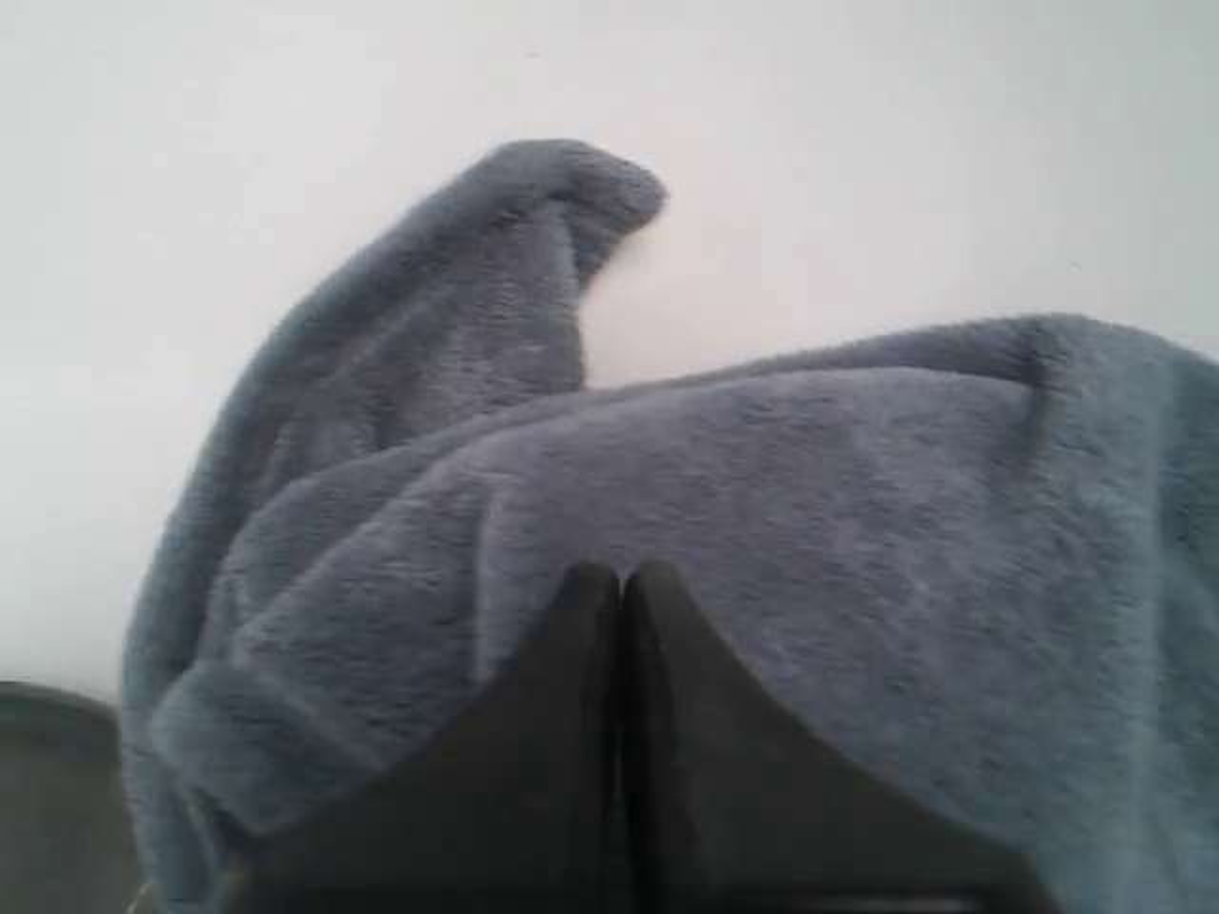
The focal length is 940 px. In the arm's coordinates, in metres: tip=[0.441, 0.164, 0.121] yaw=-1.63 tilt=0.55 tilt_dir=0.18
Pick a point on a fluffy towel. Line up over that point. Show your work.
Fluffy towel: pixel (945, 532)
Going straight down, the gripper lands at: (677, 632)
Gap right in the picture ≈ 0.055 m
Gap up in the picture ≈ 0.023 m
Picture right, in the arm's axes = (cos(yaw), sin(yaw)) = (cos(-1.63), sin(-1.63)) = (-0.059, -0.998)
Picture up, in the arm's axes = (-sin(yaw), cos(yaw)) = (0.998, -0.059)
Move = gap right * picture right + gap up * picture up = 0.055 * (-0.059, -0.998) + 0.023 * (0.998, -0.059) = (0.020, -0.056) m
Goal = tip + move = (0.441, 0.164) + (0.020, -0.056) = (0.461, 0.108) m
Length of the move = sqrt(0.020^2 + (-0.056)^2) = 0.059 m
Already lined up (within 0.02 m)? 0.059 >= 0.02, so no
